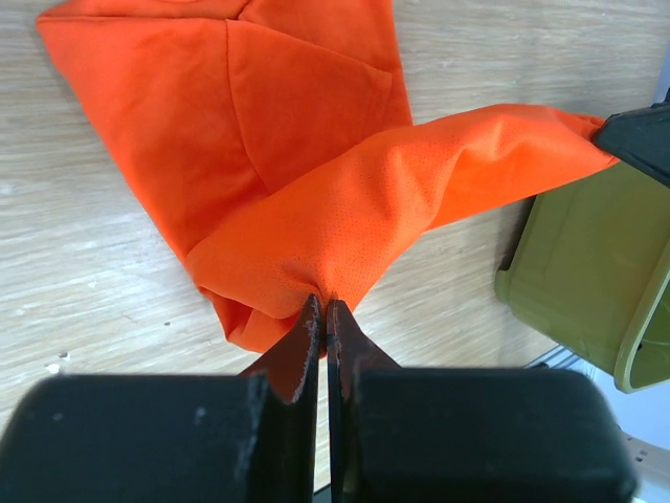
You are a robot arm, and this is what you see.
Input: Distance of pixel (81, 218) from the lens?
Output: 24.5 centimeters
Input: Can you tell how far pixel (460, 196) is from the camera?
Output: 19.8 centimeters
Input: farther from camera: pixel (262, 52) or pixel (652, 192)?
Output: Pixel (652, 192)
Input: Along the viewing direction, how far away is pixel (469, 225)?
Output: 45.1 centimeters
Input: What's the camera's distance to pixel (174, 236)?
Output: 26.3 centimeters
